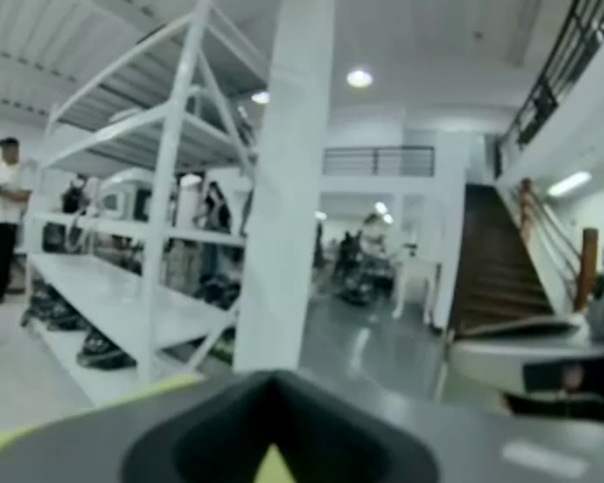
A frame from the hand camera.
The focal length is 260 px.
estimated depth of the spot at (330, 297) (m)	3.92
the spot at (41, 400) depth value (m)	0.88
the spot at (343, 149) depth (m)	6.99
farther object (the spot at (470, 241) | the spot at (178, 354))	spot at (470, 241)
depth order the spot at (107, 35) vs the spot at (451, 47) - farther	spot at (451, 47)
